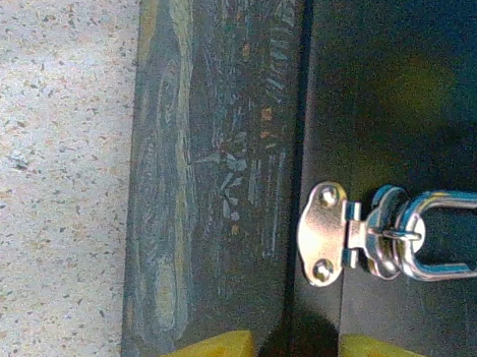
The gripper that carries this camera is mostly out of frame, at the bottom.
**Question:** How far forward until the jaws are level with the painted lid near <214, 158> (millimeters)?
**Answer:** 46 mm

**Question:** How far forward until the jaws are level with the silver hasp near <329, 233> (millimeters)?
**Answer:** 6 mm

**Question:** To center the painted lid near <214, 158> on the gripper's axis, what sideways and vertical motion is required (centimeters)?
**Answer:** 2.5 cm left, 3.2 cm up

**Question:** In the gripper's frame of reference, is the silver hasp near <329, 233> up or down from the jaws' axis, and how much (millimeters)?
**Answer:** 29 mm up

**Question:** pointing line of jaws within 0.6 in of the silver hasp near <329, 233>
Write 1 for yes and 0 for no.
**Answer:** 0

